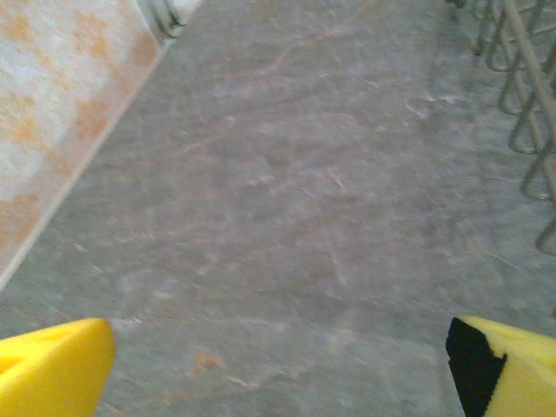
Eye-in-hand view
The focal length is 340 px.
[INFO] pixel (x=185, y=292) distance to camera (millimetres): 210
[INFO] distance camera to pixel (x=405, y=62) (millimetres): 289
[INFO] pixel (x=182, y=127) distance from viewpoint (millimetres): 305
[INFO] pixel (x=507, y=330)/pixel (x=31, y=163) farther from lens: pixel (x=31, y=163)
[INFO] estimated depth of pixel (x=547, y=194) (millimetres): 193
